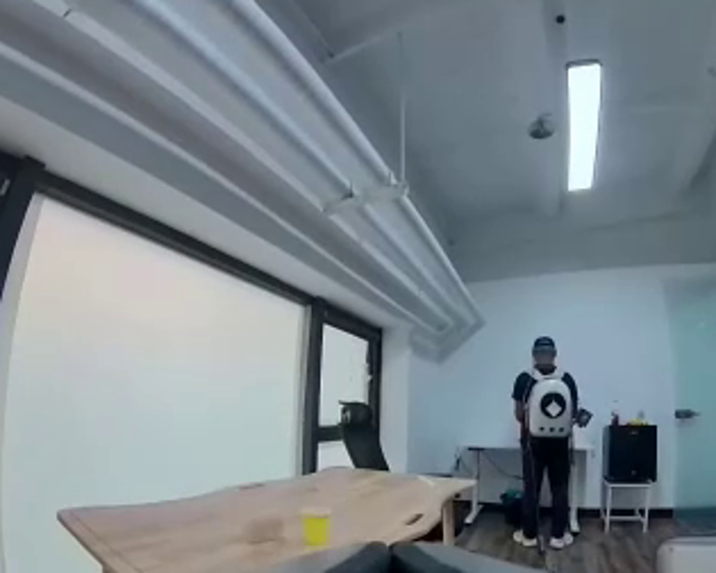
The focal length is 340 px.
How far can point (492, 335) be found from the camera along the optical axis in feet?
10.772

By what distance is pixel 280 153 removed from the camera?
1272 mm

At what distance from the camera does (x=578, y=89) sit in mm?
1651

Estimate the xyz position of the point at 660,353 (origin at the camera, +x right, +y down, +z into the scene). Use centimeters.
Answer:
(275.1, 48.0, 242.5)

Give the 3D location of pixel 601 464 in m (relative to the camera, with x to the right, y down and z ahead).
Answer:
(2.179, 1.501, 2.326)

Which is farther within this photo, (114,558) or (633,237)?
(633,237)

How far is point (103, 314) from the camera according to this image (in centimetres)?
111.2

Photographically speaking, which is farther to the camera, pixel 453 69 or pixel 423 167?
pixel 423 167

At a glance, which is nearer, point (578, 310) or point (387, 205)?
point (387, 205)

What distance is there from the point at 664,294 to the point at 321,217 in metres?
3.224

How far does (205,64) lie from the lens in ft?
2.978

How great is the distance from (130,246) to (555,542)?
3.073 m

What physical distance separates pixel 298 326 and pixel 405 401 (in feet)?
3.586

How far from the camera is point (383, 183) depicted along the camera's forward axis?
1.436 metres

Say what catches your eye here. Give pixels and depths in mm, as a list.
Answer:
- person (546,442): 2042 mm

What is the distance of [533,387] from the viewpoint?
214.3 cm

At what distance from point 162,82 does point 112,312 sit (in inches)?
31.53

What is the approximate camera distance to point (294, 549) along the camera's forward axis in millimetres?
577
